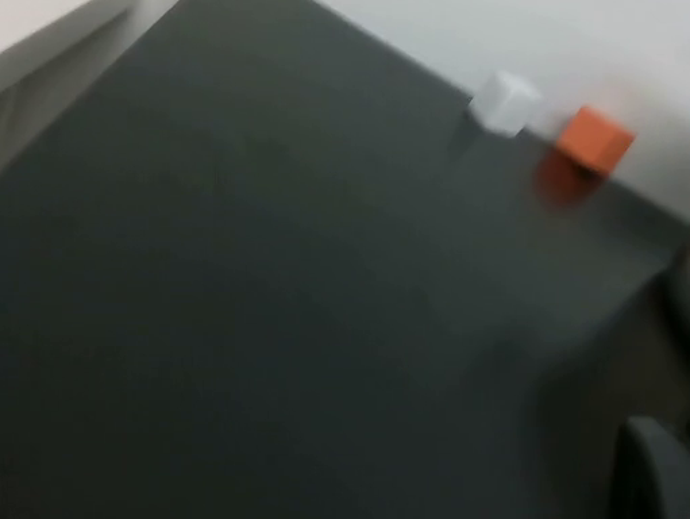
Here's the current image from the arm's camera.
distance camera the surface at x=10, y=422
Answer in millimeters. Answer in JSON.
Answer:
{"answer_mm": 220}
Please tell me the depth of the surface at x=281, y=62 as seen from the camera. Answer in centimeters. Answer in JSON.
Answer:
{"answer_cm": 50.8}
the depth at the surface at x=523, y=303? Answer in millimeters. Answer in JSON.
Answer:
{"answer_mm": 418}
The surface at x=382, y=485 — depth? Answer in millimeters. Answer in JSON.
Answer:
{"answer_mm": 268}
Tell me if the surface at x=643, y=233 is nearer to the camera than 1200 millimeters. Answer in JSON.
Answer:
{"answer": true}
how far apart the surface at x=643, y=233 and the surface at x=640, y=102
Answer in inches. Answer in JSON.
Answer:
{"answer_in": 4.0}
